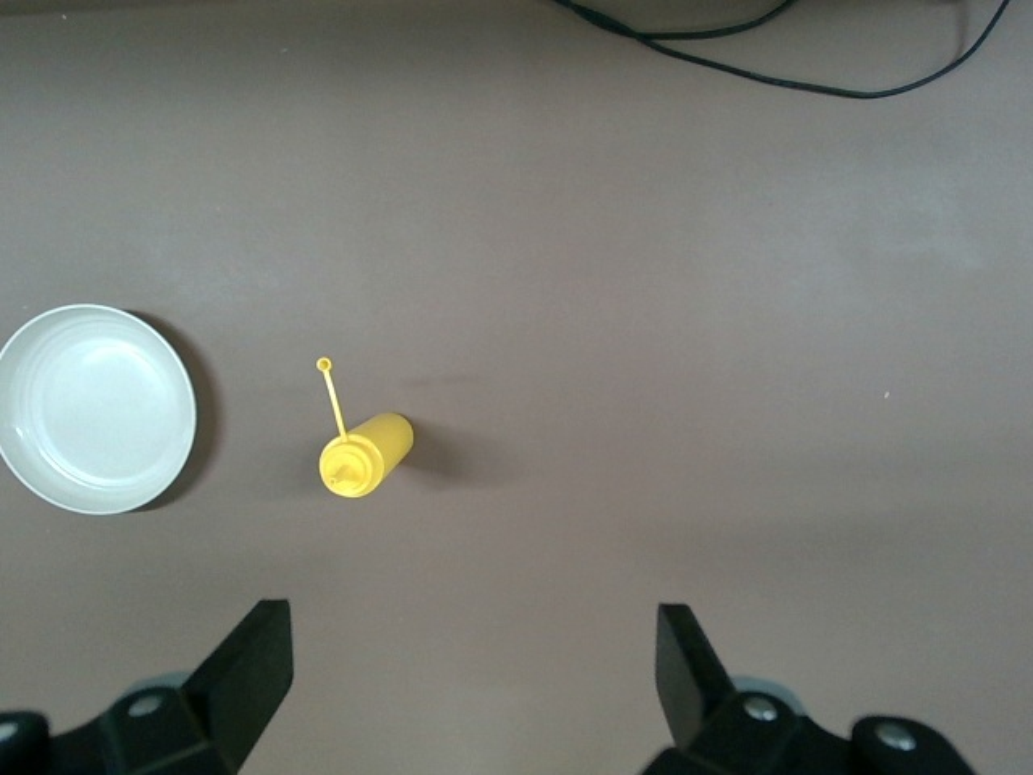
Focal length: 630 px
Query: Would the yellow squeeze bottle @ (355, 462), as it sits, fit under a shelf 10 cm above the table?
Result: Nope.
